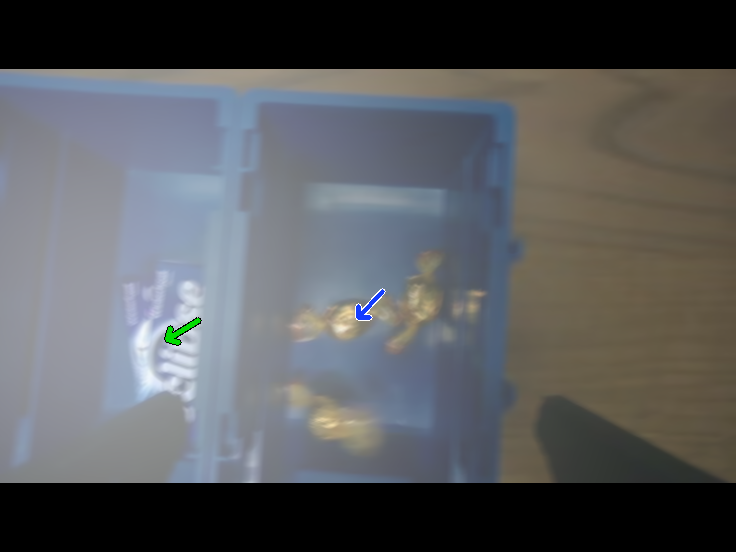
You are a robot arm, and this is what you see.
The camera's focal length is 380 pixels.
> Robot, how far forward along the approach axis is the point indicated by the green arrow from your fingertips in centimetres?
~5.4 centimetres.
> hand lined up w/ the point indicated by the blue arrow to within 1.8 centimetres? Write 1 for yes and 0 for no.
0
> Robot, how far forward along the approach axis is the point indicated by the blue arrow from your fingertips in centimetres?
~9.2 centimetres.
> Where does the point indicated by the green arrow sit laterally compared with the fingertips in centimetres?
Left by 8.6 centimetres.
